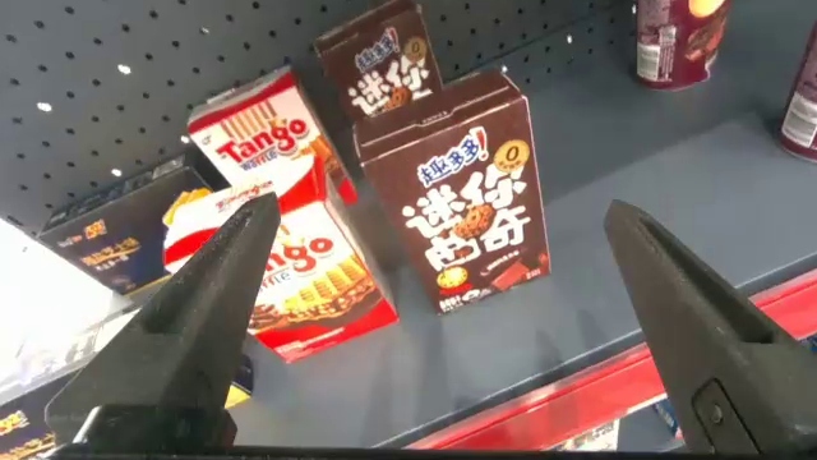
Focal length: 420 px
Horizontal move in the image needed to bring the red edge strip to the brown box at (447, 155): left.
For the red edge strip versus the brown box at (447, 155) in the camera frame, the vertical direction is down.
